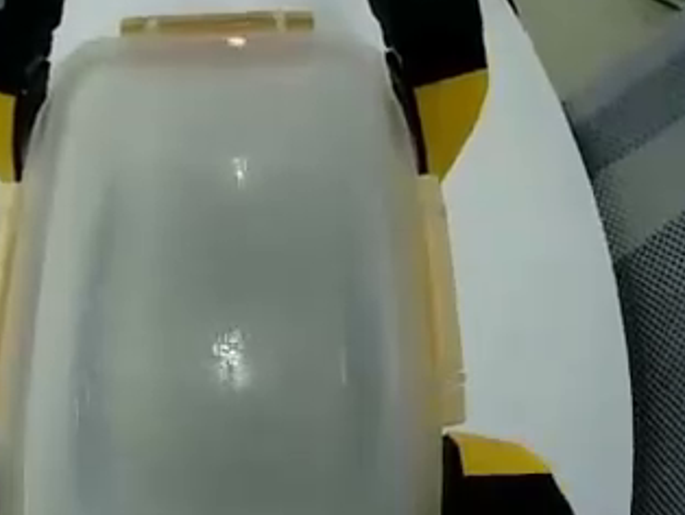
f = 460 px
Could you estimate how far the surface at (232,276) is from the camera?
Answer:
about 0.130 metres
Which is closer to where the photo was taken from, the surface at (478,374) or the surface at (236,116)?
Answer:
the surface at (236,116)
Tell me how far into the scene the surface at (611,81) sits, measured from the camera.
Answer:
about 0.221 metres
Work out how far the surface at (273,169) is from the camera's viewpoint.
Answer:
about 0.140 metres
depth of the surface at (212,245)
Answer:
about 0.131 metres
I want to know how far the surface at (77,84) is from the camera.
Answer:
about 0.138 metres
